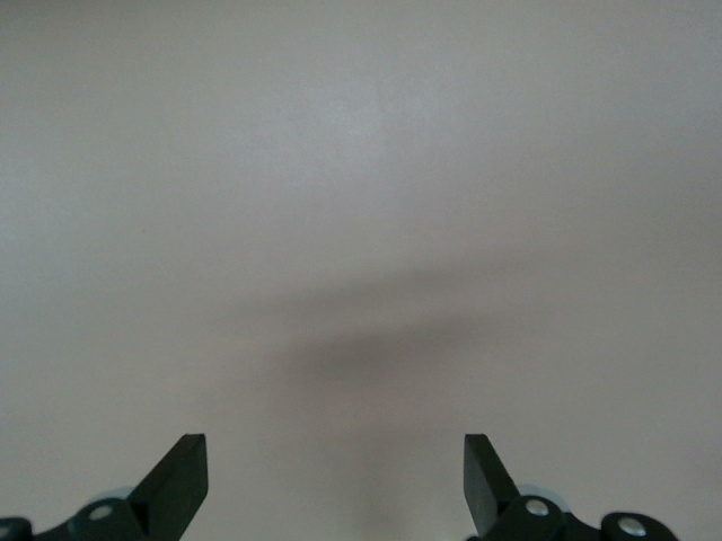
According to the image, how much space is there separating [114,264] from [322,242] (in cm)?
26.7

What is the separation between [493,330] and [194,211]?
406mm

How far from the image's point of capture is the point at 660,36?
0.492 meters

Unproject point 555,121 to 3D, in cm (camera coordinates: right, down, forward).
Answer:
(22.5, -18.2, 51.2)

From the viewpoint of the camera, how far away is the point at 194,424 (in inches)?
23.44

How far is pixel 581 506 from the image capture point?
611 mm

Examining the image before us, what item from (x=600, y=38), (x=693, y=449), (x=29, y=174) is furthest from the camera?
(x=693, y=449)

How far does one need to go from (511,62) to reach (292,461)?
58.1 cm

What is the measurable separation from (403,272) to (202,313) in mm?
264

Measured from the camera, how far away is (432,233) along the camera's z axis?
1.772ft

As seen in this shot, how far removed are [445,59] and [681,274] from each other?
39.7 cm

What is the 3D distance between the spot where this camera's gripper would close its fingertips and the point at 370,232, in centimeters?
39.4

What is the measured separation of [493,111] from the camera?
51.1cm

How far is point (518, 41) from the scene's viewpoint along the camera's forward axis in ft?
1.625

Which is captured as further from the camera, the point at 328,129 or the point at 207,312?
the point at 207,312

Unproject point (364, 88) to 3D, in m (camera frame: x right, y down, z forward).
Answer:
(0.000, -0.218, 0.508)

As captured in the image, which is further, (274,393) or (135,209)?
(274,393)

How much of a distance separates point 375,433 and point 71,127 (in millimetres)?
542

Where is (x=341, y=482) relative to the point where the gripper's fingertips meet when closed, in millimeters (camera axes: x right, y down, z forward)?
(-22, 229, 446)

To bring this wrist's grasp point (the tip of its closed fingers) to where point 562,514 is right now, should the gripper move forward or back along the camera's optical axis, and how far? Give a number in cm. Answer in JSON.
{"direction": "back", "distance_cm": 6.5}

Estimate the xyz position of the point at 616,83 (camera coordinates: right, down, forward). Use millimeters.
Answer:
(292, -222, 503)

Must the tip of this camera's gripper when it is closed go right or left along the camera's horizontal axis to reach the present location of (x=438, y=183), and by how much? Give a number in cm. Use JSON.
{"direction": "right", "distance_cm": 9.9}

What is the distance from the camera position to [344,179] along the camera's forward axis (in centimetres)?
52.9

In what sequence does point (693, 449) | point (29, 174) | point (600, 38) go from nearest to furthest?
1. point (600, 38)
2. point (29, 174)
3. point (693, 449)

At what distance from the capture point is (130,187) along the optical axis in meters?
0.534

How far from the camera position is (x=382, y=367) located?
57.5 cm

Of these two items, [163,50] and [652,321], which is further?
[652,321]
